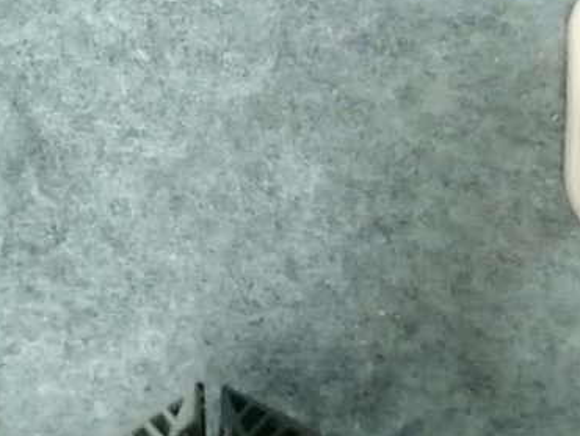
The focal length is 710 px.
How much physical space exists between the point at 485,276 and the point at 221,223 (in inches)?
2.17

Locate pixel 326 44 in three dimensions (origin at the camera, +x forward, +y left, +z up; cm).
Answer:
(16.0, -0.8, 3.8)

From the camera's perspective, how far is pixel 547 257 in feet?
0.476

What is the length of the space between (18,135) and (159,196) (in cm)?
3.4

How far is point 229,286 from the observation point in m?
0.144

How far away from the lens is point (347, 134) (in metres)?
0.154

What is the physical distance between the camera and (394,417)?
0.136 metres

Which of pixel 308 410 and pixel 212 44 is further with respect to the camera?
pixel 212 44

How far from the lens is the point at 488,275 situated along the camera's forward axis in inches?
5.68

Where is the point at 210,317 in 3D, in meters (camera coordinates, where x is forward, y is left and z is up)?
(0.142, 0.016, -0.020)

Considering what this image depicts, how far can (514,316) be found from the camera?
142mm

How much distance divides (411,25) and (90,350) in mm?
98

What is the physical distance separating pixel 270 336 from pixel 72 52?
77 mm

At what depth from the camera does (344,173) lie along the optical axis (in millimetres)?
151

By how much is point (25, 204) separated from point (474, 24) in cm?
10.5

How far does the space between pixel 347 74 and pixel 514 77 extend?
36mm

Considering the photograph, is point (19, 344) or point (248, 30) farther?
point (248, 30)

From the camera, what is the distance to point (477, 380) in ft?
0.452

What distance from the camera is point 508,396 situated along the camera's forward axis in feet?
0.449

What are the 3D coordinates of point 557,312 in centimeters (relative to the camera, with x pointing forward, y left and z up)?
(14.2, -5.4, -1.9)

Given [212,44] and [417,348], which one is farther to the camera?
[212,44]
